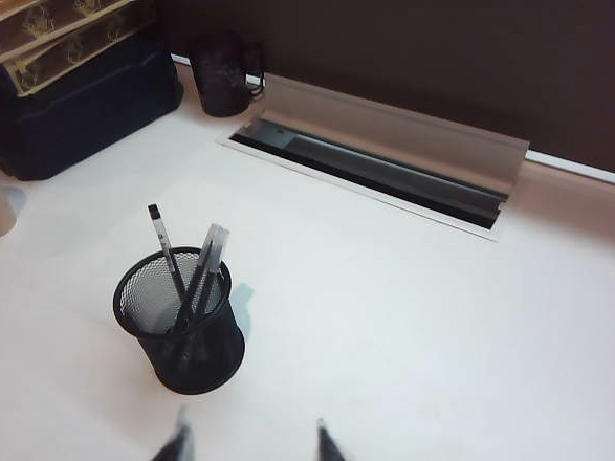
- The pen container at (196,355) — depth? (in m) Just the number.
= 0.38
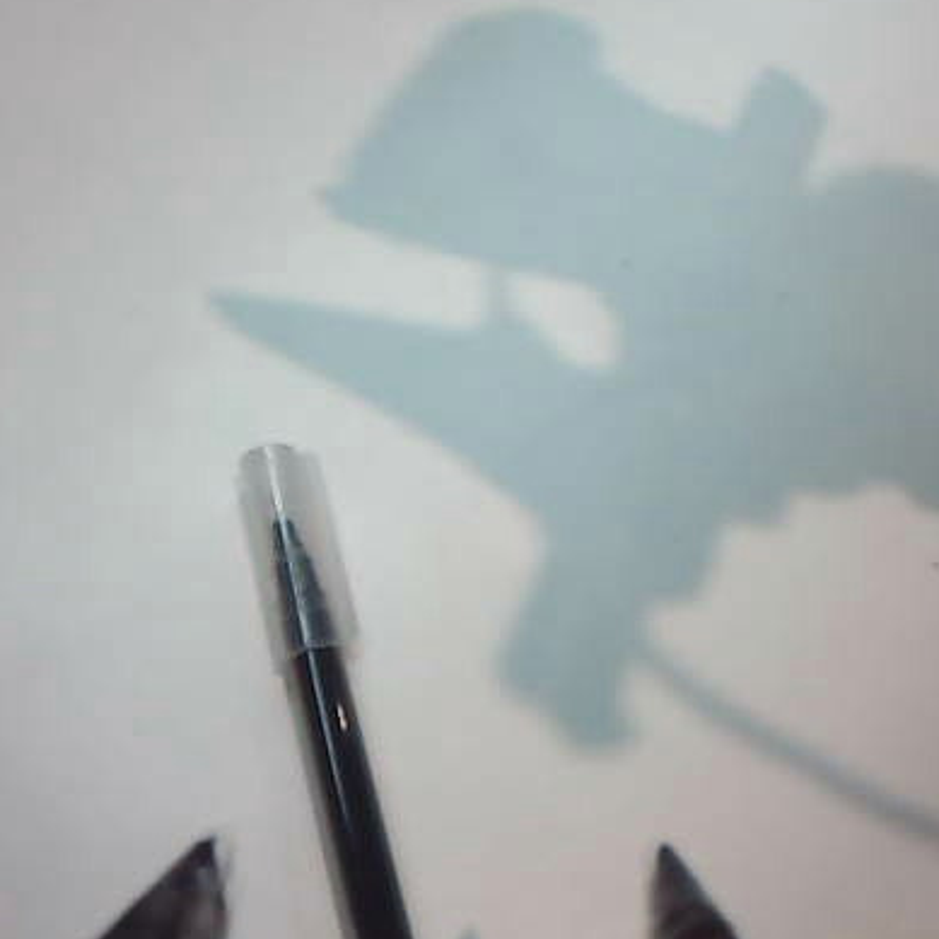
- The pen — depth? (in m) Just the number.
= 0.17
